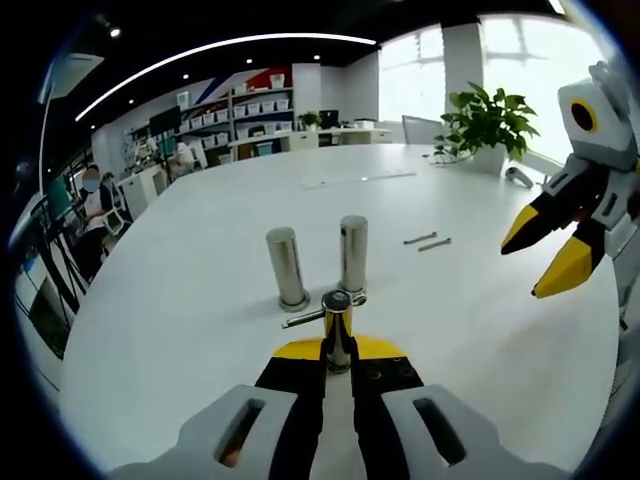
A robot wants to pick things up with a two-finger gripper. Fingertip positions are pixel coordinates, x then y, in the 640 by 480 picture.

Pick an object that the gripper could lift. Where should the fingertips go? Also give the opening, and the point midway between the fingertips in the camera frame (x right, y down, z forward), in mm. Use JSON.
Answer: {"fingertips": [[305, 329], [313, 368]], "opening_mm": 27, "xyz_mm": [-13, 57, 107]}

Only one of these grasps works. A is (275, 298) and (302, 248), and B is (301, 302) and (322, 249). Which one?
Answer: A

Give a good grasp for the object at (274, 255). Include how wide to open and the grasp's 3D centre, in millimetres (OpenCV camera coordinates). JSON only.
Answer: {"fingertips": [[250, 265], [327, 273]], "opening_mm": 61, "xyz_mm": [-34, 18, 150]}

